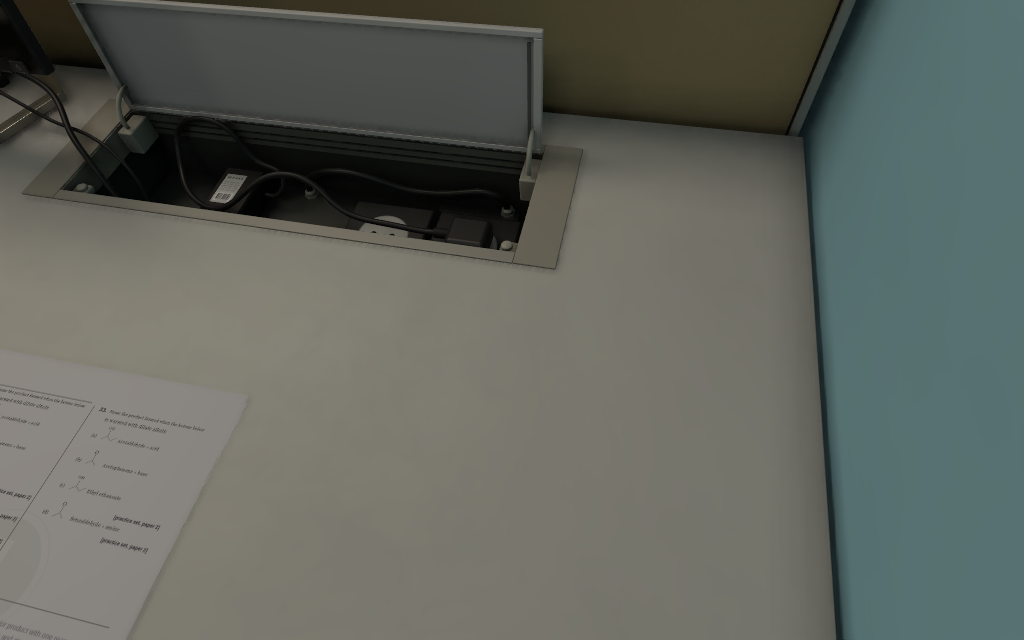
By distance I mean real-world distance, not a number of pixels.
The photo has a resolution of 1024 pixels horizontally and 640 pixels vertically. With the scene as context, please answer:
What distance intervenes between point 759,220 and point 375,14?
376 mm

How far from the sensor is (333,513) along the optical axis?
0.360 m

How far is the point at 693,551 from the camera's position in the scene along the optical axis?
33.7cm

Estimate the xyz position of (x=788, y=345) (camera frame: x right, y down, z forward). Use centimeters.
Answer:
(19.1, 1.8, 40.7)

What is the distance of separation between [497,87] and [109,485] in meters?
0.401

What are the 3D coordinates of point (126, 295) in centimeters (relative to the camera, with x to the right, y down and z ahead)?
(-30.3, -1.9, 46.3)

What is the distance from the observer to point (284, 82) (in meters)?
0.530

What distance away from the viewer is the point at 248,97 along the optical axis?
1.810ft

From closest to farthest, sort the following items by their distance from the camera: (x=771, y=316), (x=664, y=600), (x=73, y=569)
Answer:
(x=664, y=600) → (x=73, y=569) → (x=771, y=316)

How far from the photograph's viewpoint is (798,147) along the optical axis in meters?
0.515

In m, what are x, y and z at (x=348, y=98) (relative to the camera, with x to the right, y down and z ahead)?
(-0.146, -0.198, 0.528)

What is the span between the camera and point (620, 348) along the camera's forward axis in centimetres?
41.3

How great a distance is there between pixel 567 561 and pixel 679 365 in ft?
0.494

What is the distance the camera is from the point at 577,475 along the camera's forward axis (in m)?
0.365

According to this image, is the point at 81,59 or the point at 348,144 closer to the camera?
the point at 348,144

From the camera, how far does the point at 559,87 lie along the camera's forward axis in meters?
0.544

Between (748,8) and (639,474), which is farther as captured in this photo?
(748,8)

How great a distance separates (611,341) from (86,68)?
64.9 centimetres

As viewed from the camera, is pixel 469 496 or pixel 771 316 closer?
pixel 469 496

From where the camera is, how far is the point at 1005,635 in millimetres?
201

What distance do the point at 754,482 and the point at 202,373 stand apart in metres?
0.377

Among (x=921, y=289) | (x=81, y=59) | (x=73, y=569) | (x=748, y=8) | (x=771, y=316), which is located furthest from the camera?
(x=81, y=59)

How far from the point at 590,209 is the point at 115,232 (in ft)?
1.324
